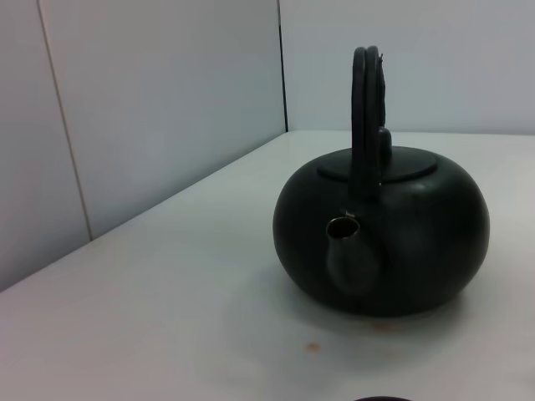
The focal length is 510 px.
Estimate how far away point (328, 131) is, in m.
0.776
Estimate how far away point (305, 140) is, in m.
0.739
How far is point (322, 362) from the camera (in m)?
0.284
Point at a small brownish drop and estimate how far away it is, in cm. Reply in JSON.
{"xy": [311, 346], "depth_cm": 29.8}
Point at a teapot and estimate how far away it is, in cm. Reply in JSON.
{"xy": [393, 238], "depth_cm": 27.8}
